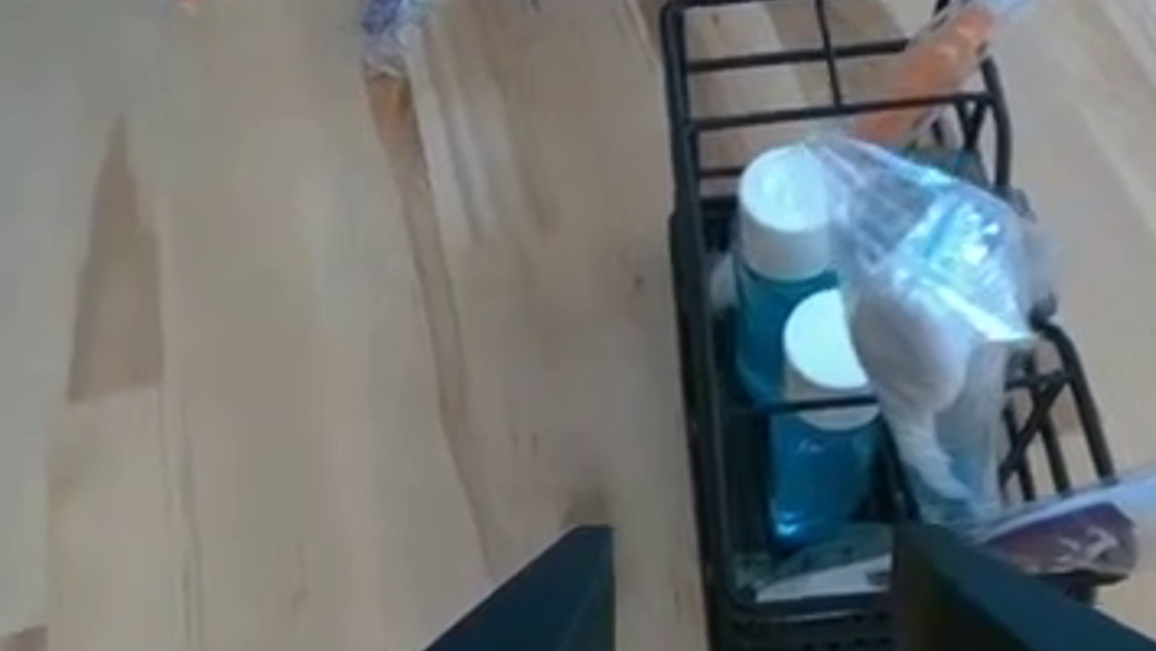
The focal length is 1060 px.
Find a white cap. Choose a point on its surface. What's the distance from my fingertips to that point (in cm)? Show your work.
Where the fingertips would meet: pixel (772, 556), depth ≈ 10.9 cm
White cap: pixel (783, 239), depth ≈ 22.1 cm
Ahead = object depth - fingertip depth = 22.1 - 10.9 = 11.2 cm
Right of the fingertips ≈ 1.3 cm
Down from the fingertips ≈ -4.7 cm
Distance = √(ahead² + right² + down²) = √(11.2² + 1.3² + (-4.7)²) = 12.2 cm
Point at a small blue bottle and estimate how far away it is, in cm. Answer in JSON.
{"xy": [825, 441], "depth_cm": 23.3}
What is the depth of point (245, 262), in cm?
34.5
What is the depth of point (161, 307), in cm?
33.8
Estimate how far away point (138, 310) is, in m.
0.338
